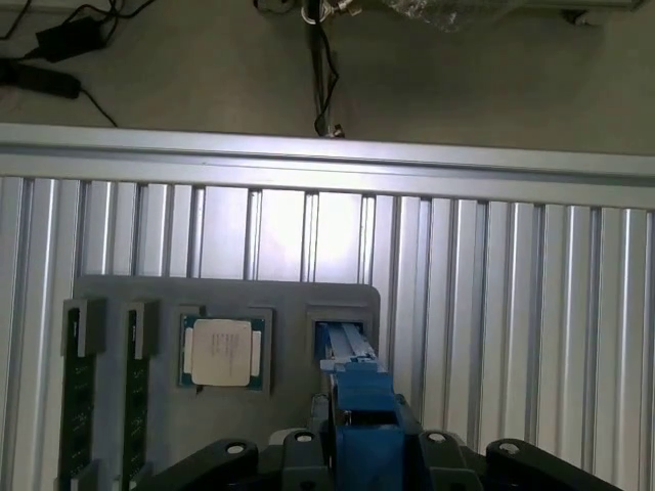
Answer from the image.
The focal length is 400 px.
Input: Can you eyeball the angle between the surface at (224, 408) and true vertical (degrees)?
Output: 90
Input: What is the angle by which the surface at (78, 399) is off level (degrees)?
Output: 78
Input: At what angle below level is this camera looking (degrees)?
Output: 87
